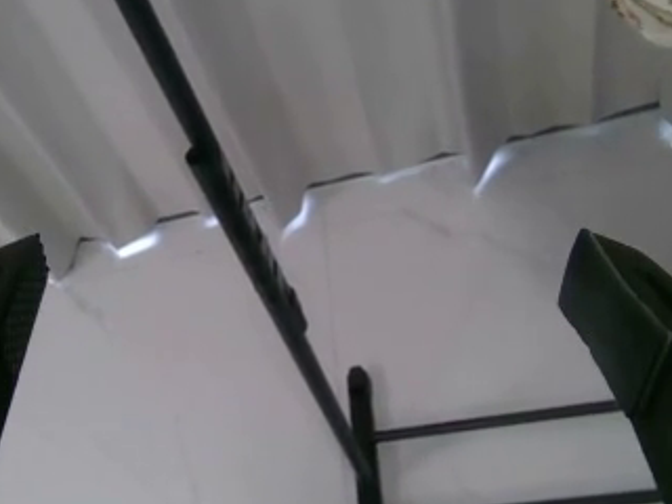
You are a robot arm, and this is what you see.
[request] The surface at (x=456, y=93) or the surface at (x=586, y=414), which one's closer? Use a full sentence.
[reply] In the comparison between the surface at (x=586, y=414) and the surface at (x=456, y=93), the closer to the camera is the surface at (x=586, y=414).
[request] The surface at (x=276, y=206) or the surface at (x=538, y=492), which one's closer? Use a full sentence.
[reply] In the comparison between the surface at (x=538, y=492) and the surface at (x=276, y=206), the closer to the camera is the surface at (x=538, y=492).
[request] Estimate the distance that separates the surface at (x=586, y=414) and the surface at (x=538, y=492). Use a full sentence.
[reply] As the crow flies, the surface at (x=586, y=414) to the surface at (x=538, y=492) is 0.15 m.
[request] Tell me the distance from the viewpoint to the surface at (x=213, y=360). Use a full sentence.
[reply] The distance between the lens and the surface at (x=213, y=360) is 1.30 m.
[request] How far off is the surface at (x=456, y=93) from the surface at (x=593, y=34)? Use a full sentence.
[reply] The direct distance between the surface at (x=593, y=34) and the surface at (x=456, y=93) works out to 0.25 m.
